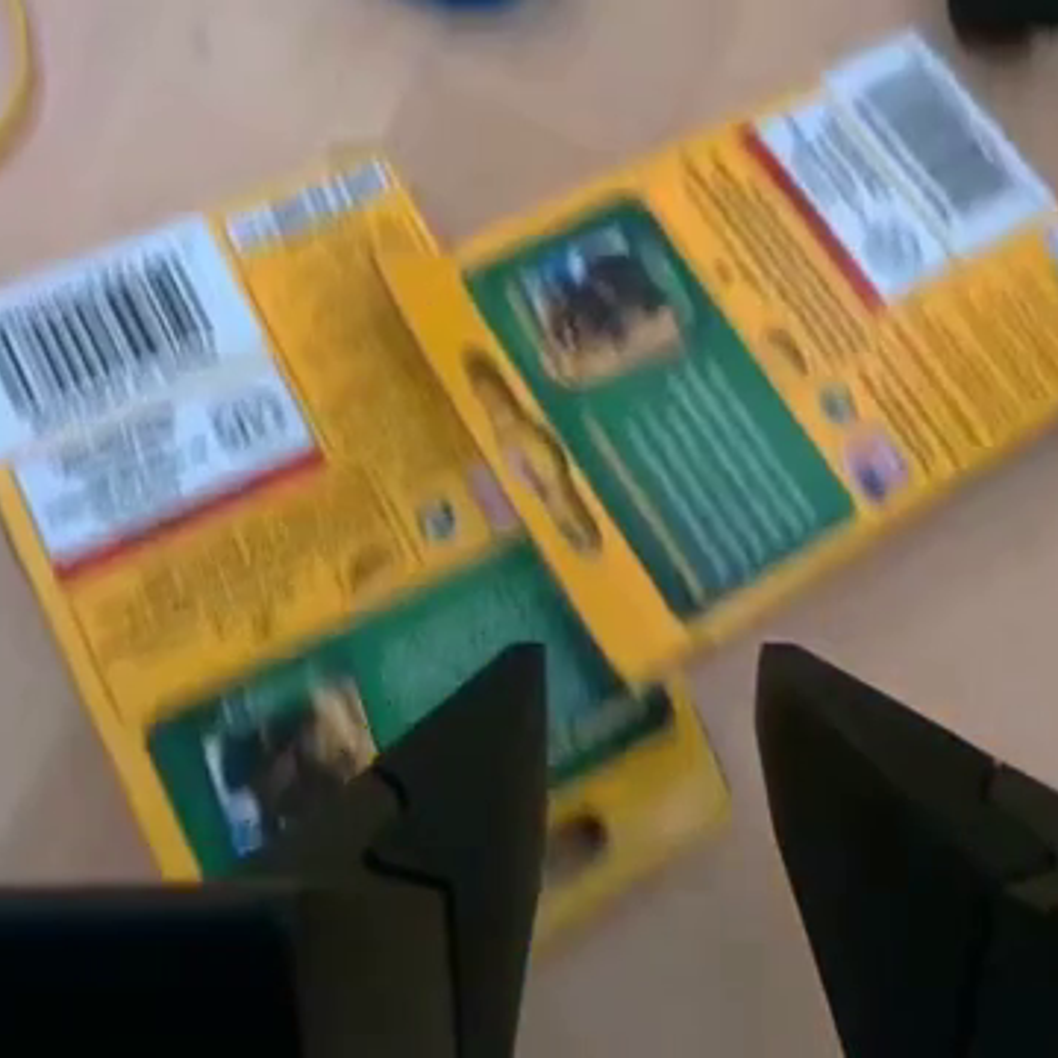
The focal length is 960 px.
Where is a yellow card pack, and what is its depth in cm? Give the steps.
Location: (289, 571)
Edges: (81, 696), (508, 500)
Size in the image = √((508 − 81)² + (696 − 500)²) = 470 px
True size ≈ 6.2 cm
Depth = focal length × true size / size in the image = 960 × 6.2 / 470 = 12.7 cm
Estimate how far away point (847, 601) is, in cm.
14.9
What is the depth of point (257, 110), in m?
0.159
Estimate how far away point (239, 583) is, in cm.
12.9
